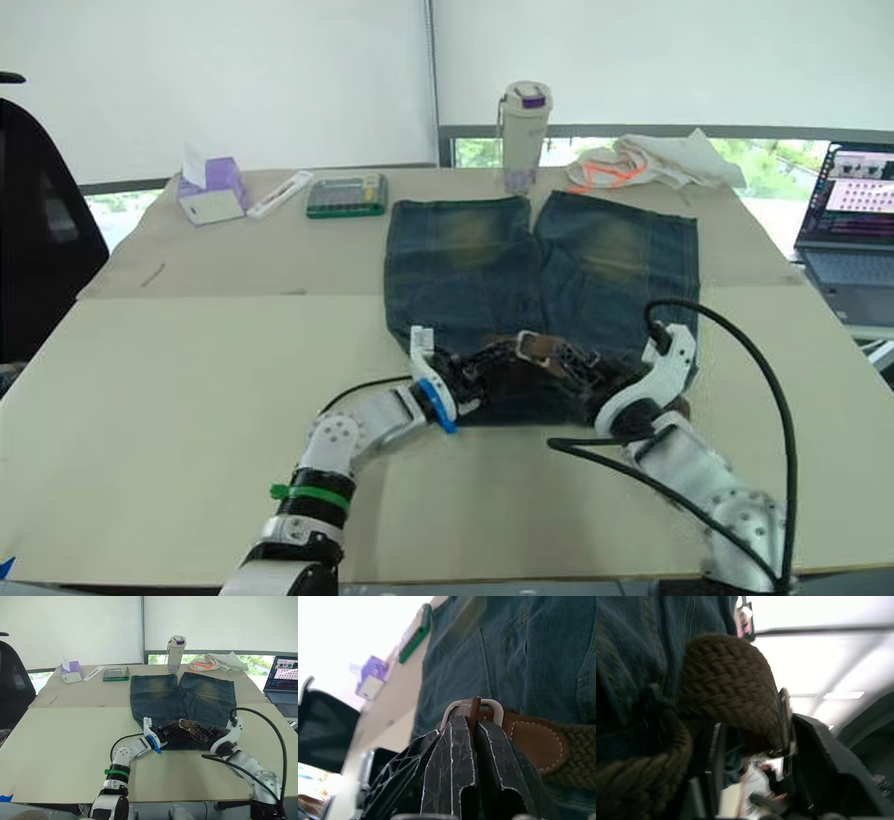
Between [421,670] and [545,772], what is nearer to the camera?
[545,772]

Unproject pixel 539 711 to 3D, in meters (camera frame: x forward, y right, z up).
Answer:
(0.163, 0.069, -0.003)

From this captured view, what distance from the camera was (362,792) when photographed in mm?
185

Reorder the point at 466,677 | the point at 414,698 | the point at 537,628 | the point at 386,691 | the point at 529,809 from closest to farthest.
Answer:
the point at 529,809
the point at 537,628
the point at 466,677
the point at 414,698
the point at 386,691

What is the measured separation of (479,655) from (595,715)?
172mm

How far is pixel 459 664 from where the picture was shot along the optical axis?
0.319 m

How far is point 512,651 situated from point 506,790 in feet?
0.601

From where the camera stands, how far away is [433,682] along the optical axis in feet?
1.248

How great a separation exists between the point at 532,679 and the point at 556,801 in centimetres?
9.3

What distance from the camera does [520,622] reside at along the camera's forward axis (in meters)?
0.223

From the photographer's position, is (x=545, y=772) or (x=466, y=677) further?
(x=466, y=677)

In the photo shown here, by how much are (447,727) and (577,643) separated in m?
0.134

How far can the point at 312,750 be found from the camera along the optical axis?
107.7 centimetres

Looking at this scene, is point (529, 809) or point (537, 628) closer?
point (529, 809)

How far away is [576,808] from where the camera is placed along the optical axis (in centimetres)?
11.7

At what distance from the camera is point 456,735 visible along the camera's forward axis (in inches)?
3.02

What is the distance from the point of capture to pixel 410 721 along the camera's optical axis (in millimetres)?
413

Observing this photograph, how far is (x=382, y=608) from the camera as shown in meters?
0.892

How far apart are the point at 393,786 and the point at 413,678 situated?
391 mm

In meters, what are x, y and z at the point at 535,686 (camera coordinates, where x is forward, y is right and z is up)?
(0.174, 0.071, 0.017)

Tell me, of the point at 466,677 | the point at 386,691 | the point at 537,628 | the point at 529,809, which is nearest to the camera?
the point at 529,809

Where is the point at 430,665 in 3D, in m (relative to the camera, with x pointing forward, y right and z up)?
(0.422, -0.031, 0.081)

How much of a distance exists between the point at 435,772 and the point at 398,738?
1.225ft
